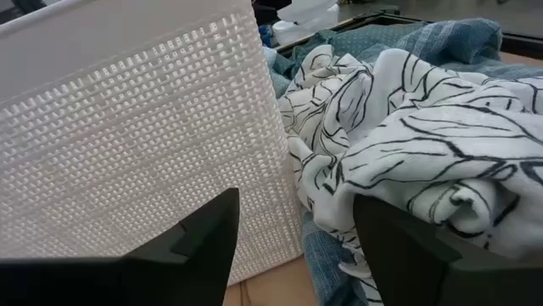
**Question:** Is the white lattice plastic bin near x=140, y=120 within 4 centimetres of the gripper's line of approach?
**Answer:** No

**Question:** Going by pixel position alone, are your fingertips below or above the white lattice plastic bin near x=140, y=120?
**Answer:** Below

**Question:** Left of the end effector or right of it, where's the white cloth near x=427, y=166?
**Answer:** Right

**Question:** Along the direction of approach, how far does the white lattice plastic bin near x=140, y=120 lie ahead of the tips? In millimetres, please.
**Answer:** 35 millimetres

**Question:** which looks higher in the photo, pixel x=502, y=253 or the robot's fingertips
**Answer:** The robot's fingertips

